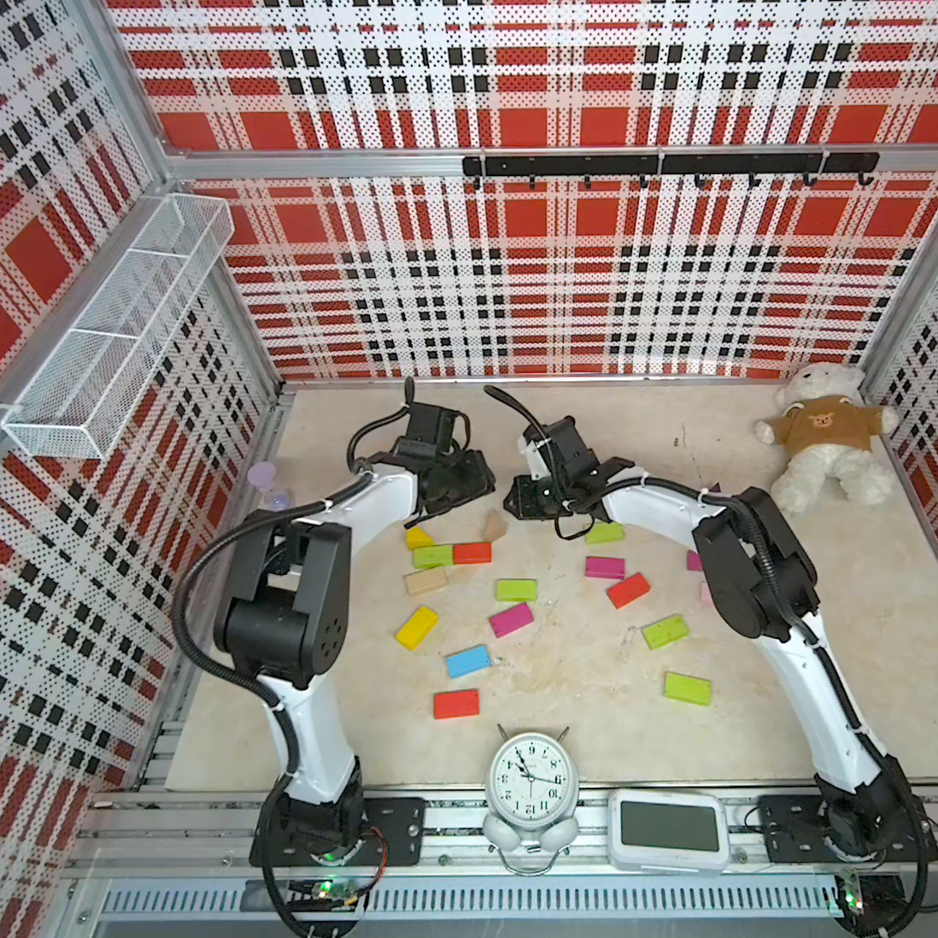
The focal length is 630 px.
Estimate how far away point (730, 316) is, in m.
1.190
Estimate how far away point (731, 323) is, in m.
1.195
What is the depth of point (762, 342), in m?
1.232
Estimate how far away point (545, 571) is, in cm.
97.9
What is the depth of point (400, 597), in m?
0.950
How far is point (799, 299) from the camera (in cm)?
115.0
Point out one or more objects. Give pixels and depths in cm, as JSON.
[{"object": "natural wood triangle block", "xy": [495, 524], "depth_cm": 102.8}, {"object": "yellow rectangular block", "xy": [417, 626], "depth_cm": 91.4}, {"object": "natural wood rectangular block", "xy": [415, 581], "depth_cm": 95.9}, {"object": "blue rectangular block", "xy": [465, 661], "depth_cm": 88.7}, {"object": "red block", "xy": [625, 592], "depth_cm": 95.3}, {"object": "red block", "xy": [465, 704], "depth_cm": 84.8}]
